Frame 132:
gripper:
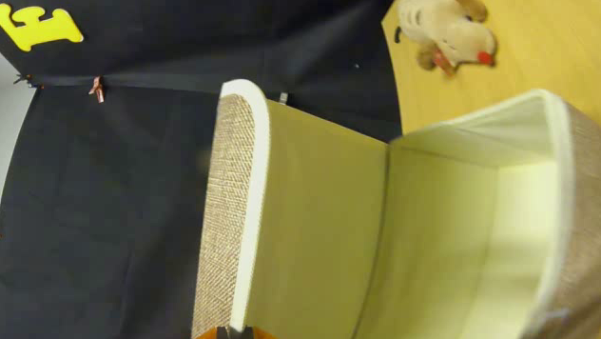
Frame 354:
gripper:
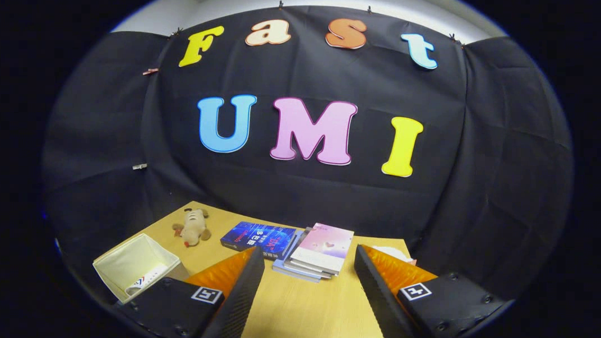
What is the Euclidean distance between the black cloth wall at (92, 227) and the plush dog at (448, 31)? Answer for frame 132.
50.5 inches.
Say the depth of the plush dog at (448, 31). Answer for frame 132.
14.6 inches.
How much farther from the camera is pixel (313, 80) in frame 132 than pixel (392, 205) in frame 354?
8.0 inches.
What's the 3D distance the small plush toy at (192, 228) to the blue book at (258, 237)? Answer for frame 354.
11.6 inches.
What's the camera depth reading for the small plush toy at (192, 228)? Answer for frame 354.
24.9 inches.
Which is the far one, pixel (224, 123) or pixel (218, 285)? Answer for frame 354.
Pixel (224, 123).
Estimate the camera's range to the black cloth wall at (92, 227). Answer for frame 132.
39.1 inches.
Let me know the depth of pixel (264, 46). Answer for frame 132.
37.0 inches.
